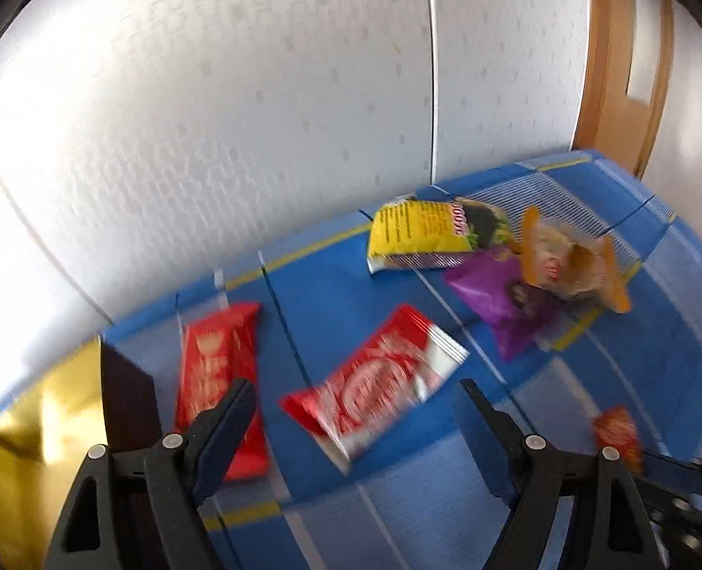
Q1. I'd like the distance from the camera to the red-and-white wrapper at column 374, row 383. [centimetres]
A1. 13.7 centimetres

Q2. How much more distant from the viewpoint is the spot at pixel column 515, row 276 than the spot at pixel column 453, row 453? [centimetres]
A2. 2.6 centimetres

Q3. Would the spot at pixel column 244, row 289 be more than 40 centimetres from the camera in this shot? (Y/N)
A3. N

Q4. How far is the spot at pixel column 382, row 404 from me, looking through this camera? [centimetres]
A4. 13.3 centimetres

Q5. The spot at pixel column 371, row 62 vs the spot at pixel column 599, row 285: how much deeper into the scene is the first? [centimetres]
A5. 5.7 centimetres

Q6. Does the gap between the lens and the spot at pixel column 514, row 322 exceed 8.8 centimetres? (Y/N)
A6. Y

